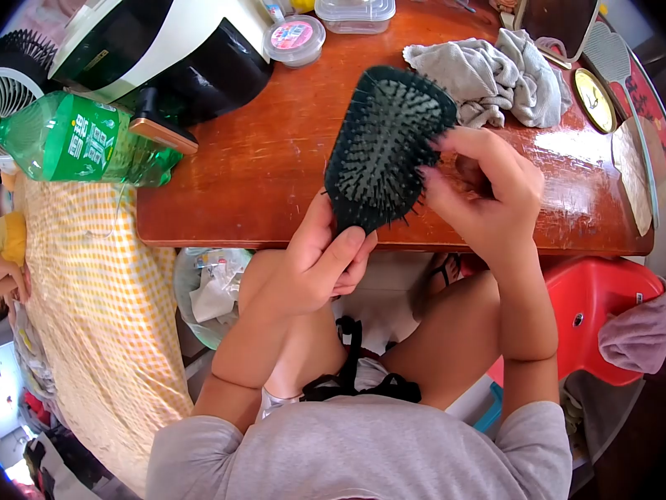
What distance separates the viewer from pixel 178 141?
27.3cm

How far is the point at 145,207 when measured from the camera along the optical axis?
36.2cm

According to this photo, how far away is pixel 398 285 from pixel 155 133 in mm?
716

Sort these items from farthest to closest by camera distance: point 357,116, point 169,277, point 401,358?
point 169,277 > point 401,358 > point 357,116

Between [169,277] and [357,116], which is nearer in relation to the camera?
[357,116]

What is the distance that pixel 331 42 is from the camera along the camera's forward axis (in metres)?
0.293

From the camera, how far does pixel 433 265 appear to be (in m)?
0.696

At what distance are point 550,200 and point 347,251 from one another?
333 millimetres

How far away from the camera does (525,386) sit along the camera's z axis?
200mm

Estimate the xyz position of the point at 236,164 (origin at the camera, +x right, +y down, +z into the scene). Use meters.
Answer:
(-0.136, -0.120, 0.329)

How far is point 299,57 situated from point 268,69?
6.0 centimetres

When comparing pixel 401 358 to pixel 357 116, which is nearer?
pixel 357 116

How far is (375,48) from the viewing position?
28.0 cm

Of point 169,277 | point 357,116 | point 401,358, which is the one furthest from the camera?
point 169,277

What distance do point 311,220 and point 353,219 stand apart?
3.1 centimetres

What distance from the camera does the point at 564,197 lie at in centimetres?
26.6

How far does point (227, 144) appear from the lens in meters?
0.327

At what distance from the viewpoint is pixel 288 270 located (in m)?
0.197

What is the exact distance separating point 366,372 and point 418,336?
11.2cm

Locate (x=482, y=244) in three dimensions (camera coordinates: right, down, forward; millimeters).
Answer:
(104, -3, 156)

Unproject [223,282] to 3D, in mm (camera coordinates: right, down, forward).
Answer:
(-264, 80, 576)

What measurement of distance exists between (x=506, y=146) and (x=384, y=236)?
0.687 ft
